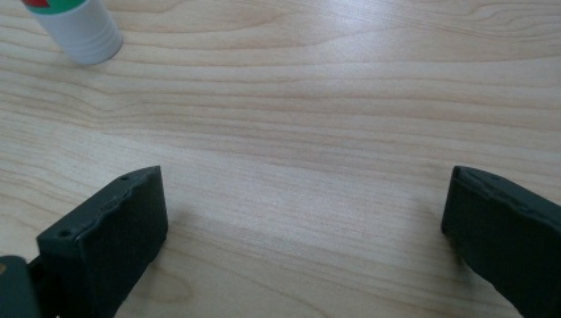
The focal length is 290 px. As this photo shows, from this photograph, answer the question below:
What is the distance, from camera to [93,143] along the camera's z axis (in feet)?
0.37

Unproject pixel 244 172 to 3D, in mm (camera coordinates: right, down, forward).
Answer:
(-13, 5, 107)

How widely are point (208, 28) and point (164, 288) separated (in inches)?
4.61

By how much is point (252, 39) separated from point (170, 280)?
0.11 m

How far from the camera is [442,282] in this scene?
90mm

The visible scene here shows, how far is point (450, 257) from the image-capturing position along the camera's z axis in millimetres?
93

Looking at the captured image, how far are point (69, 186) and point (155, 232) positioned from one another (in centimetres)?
5.1

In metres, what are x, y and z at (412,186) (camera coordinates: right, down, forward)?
(0.048, 0.010, 0.104)

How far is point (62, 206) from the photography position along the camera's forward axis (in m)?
0.10

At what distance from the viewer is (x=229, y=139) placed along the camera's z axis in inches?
4.45

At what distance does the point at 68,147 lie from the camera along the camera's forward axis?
4.39 inches

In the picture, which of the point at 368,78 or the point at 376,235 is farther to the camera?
the point at 368,78

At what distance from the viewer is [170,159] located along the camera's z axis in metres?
0.11

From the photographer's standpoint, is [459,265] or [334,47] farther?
[334,47]

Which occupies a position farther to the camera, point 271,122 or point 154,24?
point 154,24

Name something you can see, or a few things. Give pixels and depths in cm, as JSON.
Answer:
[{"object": "white tube", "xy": [76, 27], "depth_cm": 11.5}]

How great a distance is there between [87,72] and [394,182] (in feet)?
0.46

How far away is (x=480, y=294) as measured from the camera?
0.09 metres
